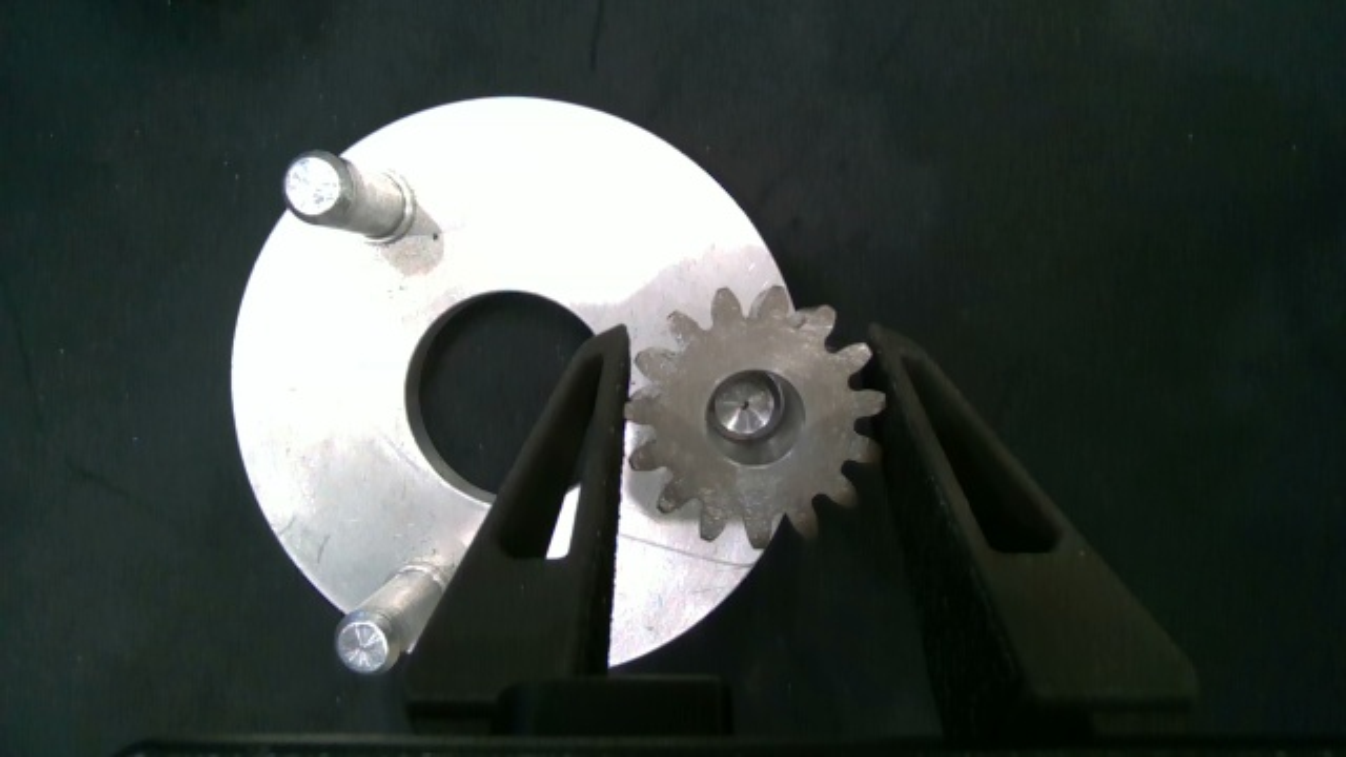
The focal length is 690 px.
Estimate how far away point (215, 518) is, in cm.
17.5
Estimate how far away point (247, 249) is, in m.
0.168
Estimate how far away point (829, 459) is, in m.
0.106
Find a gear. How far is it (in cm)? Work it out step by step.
Position in the image: (749, 406)
Opposite edges: (755, 303), (755, 545)
Size in the image = 545 − 303 = 242 px
True size ≈ 3.8 cm
Distance = focal length × true size ÷ size in the image = 690 × 3.8 ÷ 242 = 10.8 cm
